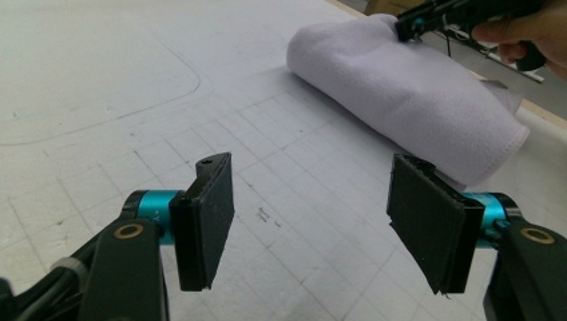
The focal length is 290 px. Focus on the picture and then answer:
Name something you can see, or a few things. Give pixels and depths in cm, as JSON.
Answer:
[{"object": "towel", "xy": [413, 94], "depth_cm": 21.0}]

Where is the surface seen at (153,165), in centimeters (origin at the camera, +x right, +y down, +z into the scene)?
(-7.6, 0.3, 16.7)

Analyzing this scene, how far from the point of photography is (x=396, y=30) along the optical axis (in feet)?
1.017

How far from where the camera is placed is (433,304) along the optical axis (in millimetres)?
149

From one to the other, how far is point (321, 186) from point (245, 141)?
0.060m

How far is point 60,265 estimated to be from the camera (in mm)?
64

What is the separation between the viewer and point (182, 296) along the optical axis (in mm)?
123

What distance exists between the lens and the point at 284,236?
0.156m

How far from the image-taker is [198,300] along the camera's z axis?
0.406ft

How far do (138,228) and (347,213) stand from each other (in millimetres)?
133

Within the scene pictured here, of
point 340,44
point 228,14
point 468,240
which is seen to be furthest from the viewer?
point 228,14

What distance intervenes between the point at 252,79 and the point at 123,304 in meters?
0.230

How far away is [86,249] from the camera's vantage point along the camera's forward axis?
69 mm

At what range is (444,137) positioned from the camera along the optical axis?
199 millimetres

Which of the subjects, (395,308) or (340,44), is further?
(340,44)

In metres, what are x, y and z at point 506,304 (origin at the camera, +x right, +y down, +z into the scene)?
(0.050, 0.032, 0.065)

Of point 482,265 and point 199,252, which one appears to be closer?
point 199,252

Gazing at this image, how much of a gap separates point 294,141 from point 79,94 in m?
0.149
